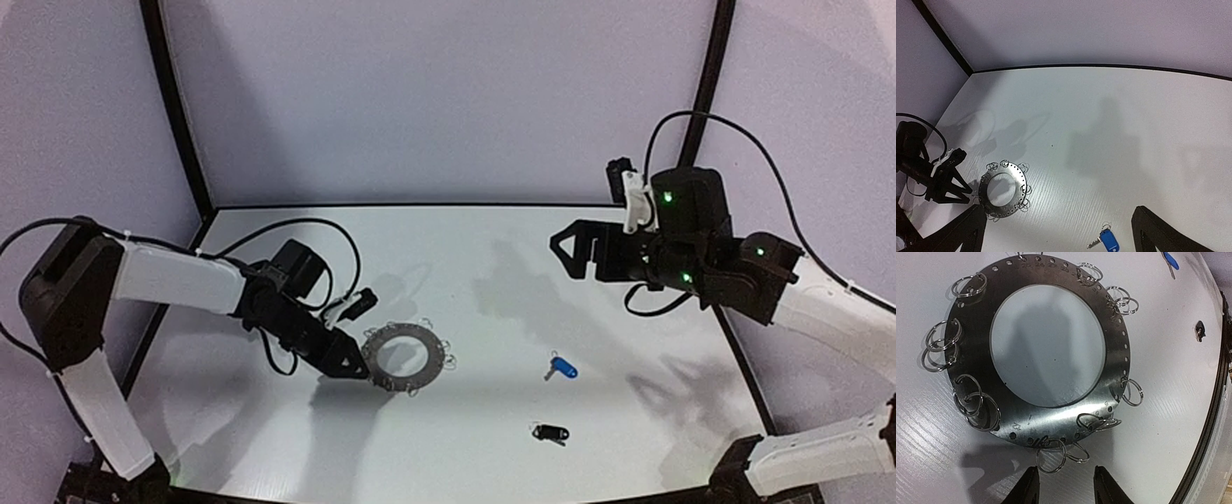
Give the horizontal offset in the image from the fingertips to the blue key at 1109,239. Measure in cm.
8.8 right
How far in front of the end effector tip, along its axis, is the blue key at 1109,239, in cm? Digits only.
9.4
